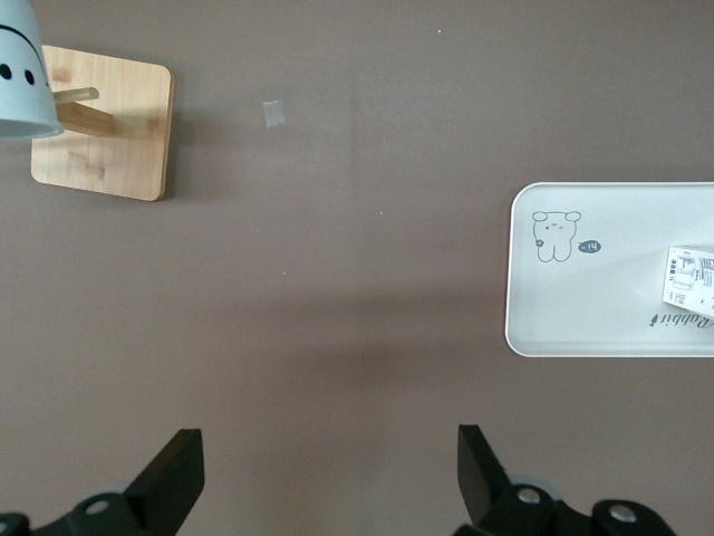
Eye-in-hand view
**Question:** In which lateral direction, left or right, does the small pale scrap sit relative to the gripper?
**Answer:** left

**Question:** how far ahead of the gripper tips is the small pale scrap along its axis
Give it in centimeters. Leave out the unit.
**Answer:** 37.3

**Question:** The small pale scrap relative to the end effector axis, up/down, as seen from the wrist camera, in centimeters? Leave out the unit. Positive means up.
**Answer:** 22.7

